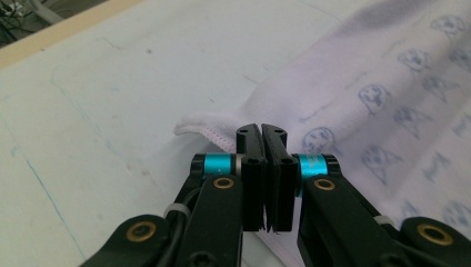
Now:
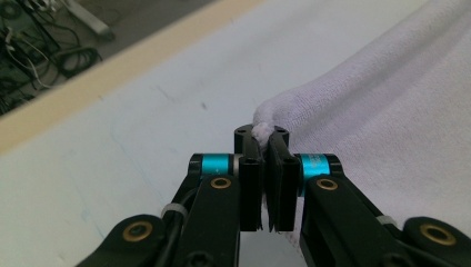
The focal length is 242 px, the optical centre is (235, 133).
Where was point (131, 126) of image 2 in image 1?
[73, 72]
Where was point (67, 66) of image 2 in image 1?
hidden
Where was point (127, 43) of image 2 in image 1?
hidden
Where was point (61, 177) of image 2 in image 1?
out of view
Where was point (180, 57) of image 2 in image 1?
[128, 13]
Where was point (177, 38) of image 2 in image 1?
[127, 0]
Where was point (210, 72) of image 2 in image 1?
[157, 24]
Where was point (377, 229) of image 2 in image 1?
on the gripper
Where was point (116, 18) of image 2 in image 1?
hidden
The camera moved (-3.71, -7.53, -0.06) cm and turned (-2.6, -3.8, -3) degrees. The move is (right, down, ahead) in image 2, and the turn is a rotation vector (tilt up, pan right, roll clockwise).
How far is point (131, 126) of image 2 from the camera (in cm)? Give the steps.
In image 1: (73, 72)
Lens distortion: small
Corrected for the turn = (73, 72) rotated by (2.6, 3.8, 3) degrees = (97, 55)
Parallax in y = 55 - 126 = -71 px
Pixels from centre = 55 - 133 = -78 px
Depth = (focal length * move down - pixels from centre * move ahead) / parallax = (242 * (-7.53) - (-78) * (-0.06)) / (-71) = (-1822.26 - 4.68) / (-71) = -1826.94 / (-71) = 25.7 cm
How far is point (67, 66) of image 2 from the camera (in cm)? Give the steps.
In image 1: hidden, so can't triangulate
Depth: about 125.1 cm
